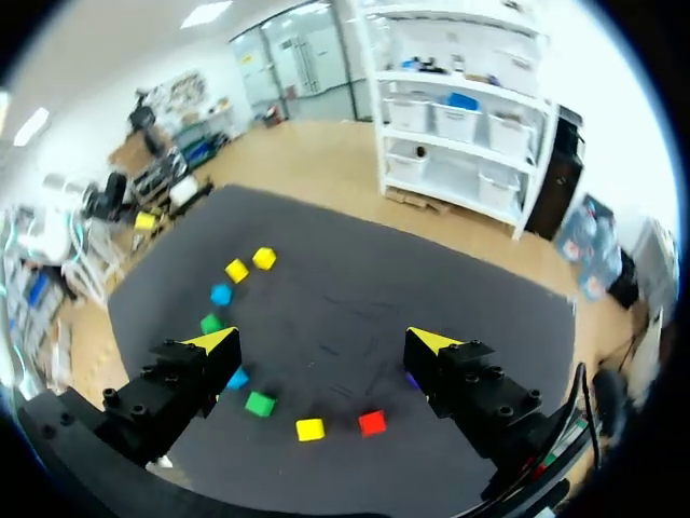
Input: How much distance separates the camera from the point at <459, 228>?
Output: ~4.5 ft
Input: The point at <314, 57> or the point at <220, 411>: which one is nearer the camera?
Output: the point at <220, 411>
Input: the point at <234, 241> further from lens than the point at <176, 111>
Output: no
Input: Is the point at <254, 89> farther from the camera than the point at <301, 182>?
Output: yes
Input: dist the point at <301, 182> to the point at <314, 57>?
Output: ~7.4 ft
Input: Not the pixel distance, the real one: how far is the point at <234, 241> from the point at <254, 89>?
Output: ~13.3 ft
